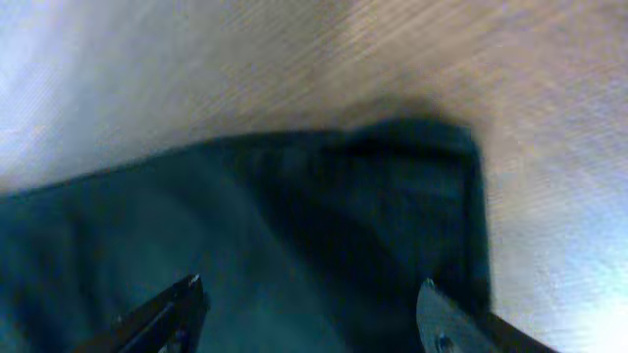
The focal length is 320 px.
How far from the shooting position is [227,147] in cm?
13.5

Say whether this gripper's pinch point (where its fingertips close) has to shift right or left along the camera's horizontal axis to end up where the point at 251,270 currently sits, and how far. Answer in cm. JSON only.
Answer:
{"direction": "left", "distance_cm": 2.5}

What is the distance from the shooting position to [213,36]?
13.3 cm

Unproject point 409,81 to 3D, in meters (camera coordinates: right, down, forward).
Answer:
(0.031, -0.029, 0.099)

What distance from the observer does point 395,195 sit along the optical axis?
0.104m

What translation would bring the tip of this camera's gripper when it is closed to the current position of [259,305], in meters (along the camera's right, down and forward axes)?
(-0.022, 0.021, 0.041)

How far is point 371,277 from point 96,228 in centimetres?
16.5

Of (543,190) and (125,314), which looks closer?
(543,190)

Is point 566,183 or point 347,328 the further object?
point 347,328

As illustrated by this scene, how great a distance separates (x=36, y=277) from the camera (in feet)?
0.726

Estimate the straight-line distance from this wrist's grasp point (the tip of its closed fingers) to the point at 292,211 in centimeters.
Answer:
3.6

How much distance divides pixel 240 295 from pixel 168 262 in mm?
47

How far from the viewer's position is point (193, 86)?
14.2 cm

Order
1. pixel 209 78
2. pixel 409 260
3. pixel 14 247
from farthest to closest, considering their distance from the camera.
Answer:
1. pixel 14 247
2. pixel 209 78
3. pixel 409 260

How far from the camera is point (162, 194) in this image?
158 mm

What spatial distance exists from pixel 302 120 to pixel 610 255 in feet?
0.319

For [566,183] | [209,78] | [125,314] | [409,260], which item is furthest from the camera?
[125,314]

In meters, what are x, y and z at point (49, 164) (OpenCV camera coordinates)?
(-0.174, -0.008, 0.210)

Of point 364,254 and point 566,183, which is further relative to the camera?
point 364,254

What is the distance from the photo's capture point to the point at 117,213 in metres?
0.176

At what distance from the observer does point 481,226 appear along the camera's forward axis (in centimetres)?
9.4

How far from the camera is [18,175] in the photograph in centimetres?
23.3

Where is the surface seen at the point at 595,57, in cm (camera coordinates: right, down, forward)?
(7.0, -2.9, 7.8)

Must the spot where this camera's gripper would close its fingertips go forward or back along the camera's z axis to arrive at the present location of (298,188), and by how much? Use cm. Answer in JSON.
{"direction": "forward", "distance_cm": 2.6}

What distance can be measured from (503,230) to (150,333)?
94mm

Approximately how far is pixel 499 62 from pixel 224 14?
0.103m

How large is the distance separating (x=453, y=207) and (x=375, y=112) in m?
0.039
